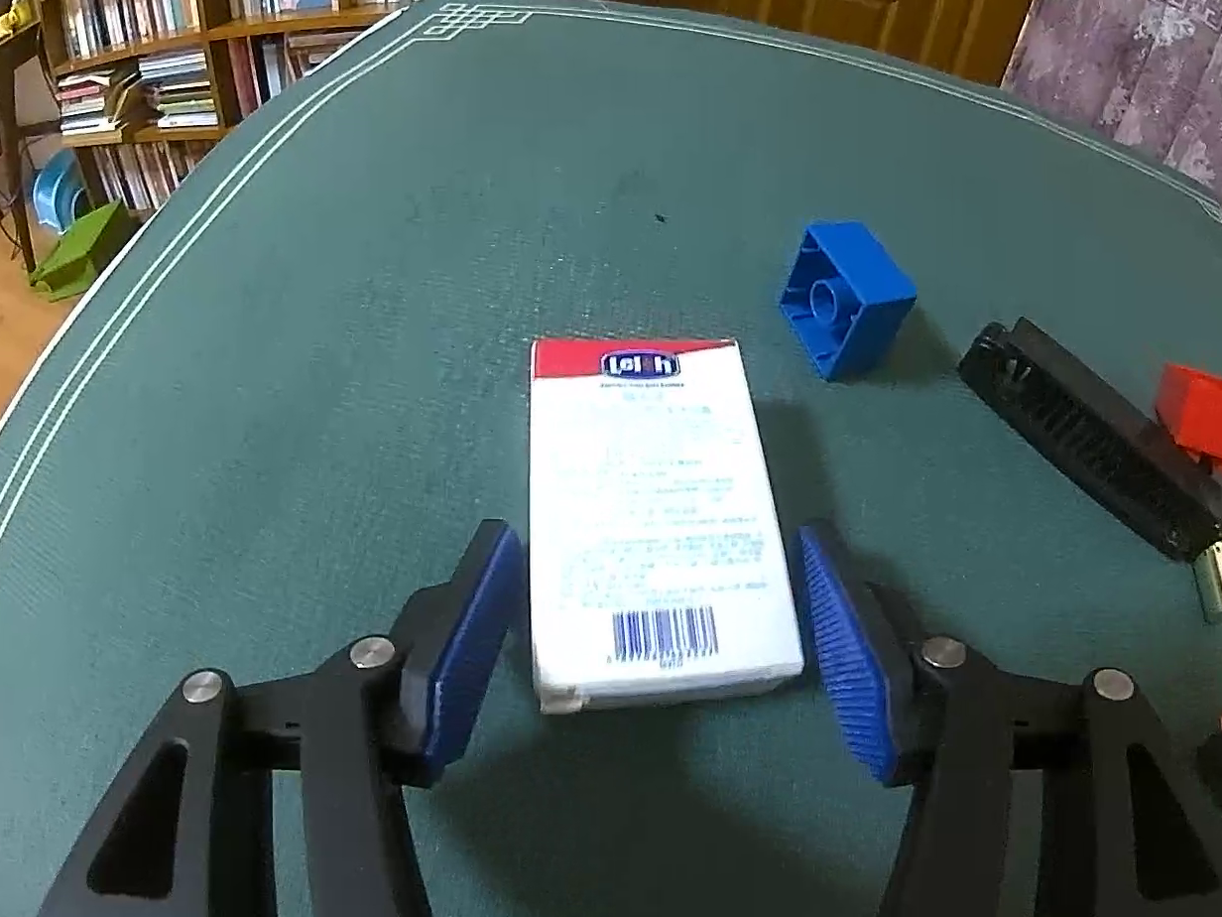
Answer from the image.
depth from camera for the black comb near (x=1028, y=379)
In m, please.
0.154 metres.

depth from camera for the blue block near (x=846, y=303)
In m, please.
0.155 metres.

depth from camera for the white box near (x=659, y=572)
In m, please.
0.103 metres.

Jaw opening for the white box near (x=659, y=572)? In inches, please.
About 1.8 inches, judging by the image.

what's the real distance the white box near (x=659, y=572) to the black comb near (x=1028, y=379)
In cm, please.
12.4 centimetres or so.

